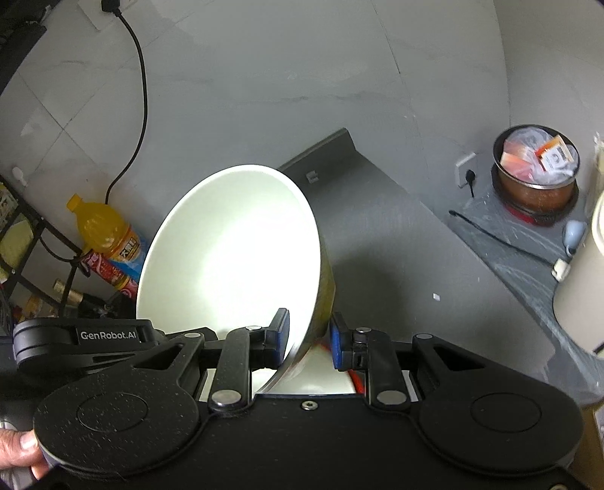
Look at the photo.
(1) Estimate how far from the lens the surface at column 333, row 78 is.
Solution: about 426 millimeters
(2) What's the distance from my viewpoint to the brown pot at column 535, row 176?
Solution: about 422 millimeters
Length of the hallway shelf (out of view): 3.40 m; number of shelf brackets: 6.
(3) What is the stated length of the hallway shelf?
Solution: The stated length of the hallway shelf is 3.40 m.
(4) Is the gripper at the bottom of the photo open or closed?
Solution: Partly open, around a bowl's rim.
(5) What is the depth value of the yellow-sided bowl at column 230, row 256?
Solution: about 188 millimeters
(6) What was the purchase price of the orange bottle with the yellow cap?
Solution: Cannot be determined from the photo.
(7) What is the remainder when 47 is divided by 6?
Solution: The remainder is 5.
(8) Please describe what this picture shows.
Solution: A black gripper holds a pale bowl by its rim above a grey surface, with an orange bottle on the left and a pot containing plastic-wrapped items on the right.
(9) Taking depth into account, what's the distance between the brown pot at column 535, row 176 and the yellow-sided bowl at column 230, row 256?
Solution: about 588 millimeters
